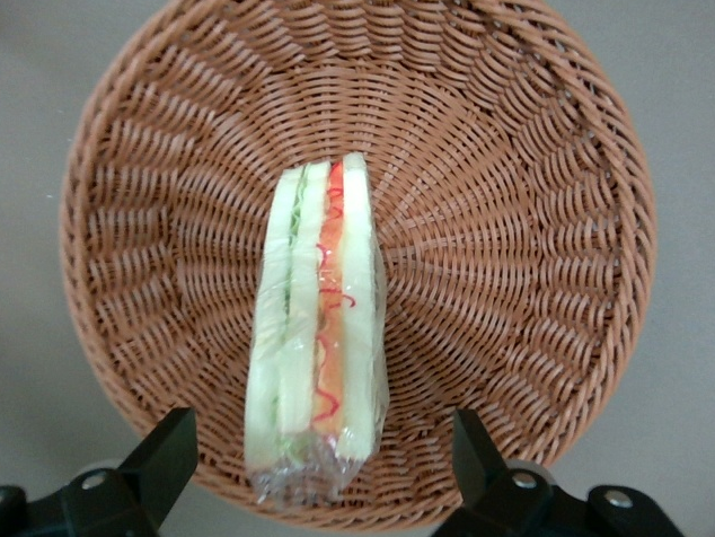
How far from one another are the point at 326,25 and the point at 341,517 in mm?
257

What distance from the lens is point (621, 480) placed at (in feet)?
0.911

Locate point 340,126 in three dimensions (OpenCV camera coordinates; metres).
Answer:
(-0.010, -0.079, 0.244)

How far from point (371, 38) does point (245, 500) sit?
25.6 cm

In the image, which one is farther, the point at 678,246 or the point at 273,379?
the point at 678,246

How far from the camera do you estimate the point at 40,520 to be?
0.098 meters

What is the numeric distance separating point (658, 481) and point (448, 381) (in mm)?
155

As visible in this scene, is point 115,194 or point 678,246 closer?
point 115,194

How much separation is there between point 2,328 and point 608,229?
375 mm

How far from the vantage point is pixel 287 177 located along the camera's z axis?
21.7 cm

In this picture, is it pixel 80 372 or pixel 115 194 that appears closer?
pixel 115 194

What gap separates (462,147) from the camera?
24.0 centimetres

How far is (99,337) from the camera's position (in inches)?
9.12

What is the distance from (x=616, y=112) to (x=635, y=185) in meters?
0.034

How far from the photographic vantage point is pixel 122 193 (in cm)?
23.3

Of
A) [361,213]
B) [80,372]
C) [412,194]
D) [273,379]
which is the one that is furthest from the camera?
[80,372]

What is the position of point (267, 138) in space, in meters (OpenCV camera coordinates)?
(-0.050, -0.073, 0.248)

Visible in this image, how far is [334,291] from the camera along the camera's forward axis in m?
0.174

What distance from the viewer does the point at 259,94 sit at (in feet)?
0.796

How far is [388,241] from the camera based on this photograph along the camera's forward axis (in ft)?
0.832

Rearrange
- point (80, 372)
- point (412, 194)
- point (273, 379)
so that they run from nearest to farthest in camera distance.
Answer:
point (273, 379), point (412, 194), point (80, 372)

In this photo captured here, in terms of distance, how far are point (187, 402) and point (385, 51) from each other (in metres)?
0.224

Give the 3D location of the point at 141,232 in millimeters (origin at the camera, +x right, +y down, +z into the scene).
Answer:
(-123, -20, 249)
